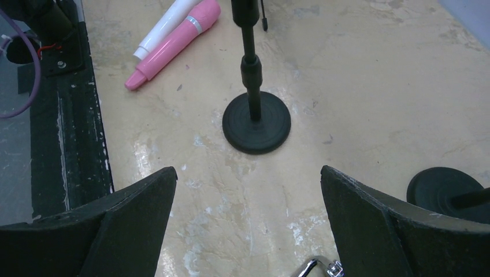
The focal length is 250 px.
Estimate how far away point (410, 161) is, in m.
0.382
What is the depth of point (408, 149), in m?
0.389
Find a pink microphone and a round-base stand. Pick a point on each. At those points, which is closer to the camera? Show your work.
Pink microphone: at (203, 15), depth ≈ 46.5 cm
Round-base stand: at (256, 137), depth ≈ 38.9 cm
Comparison: 38.9 < 46.5
Answer: round-base stand
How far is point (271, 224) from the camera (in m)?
0.349
